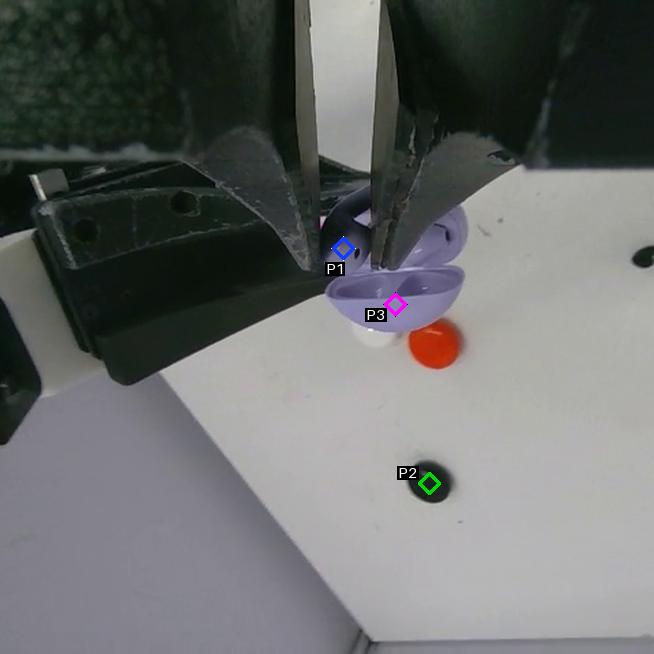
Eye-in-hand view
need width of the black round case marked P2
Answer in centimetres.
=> It's about 4.7 centimeters across.
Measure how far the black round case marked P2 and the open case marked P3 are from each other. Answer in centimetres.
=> roughly 44.3 centimeters
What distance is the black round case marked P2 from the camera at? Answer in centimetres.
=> 57.3 centimeters, roughly.
